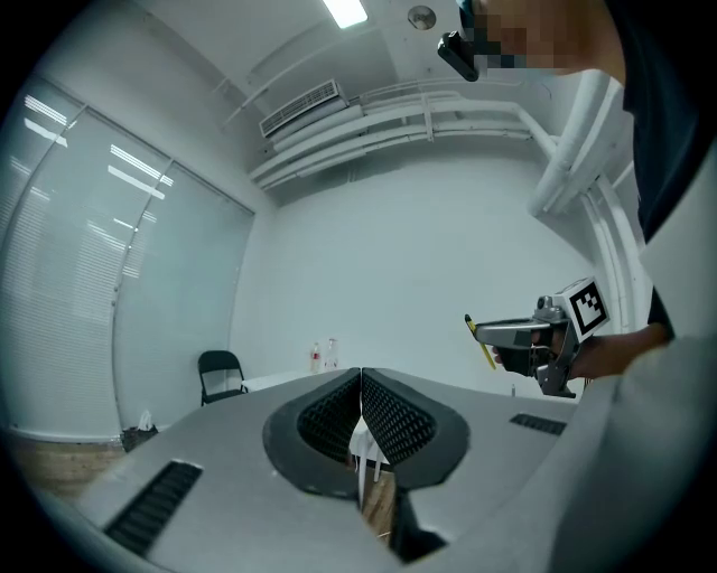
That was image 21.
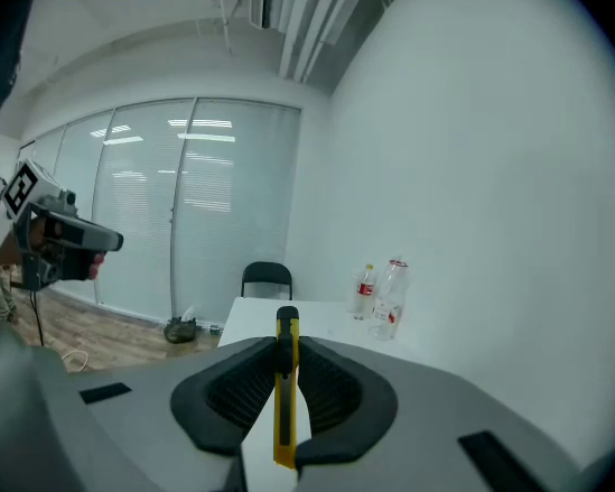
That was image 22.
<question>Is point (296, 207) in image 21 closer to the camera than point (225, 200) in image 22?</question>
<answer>Nope.</answer>
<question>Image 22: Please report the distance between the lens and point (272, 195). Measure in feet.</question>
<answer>5.2 feet.</answer>
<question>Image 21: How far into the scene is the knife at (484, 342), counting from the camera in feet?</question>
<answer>0.7 feet.</answer>
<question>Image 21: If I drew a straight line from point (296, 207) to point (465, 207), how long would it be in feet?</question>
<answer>6.3 feet.</answer>
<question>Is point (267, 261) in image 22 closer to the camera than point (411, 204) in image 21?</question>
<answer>Nope.</answer>
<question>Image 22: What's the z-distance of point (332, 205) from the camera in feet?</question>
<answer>4.3 feet.</answer>
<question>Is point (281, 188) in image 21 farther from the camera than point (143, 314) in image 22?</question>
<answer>Yep.</answer>
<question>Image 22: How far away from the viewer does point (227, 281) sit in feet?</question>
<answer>5.0 feet.</answer>
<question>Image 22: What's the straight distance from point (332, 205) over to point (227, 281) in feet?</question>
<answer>4.0 feet.</answer>
